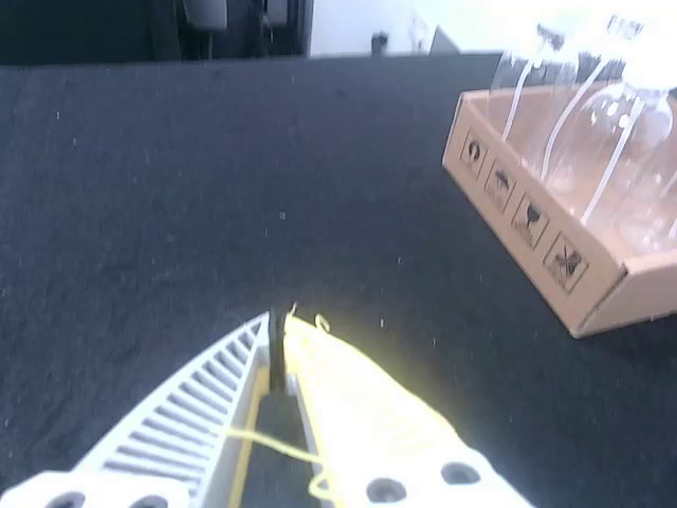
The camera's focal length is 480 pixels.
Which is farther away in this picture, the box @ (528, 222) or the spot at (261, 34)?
spot at (261, 34)
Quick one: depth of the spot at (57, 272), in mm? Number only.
259
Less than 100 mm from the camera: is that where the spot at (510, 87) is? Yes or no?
no
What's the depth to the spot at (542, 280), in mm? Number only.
263
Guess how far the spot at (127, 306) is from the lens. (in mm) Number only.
246
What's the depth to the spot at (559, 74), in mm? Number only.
269
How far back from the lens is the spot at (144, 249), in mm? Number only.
275
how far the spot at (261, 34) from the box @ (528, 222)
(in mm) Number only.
1473
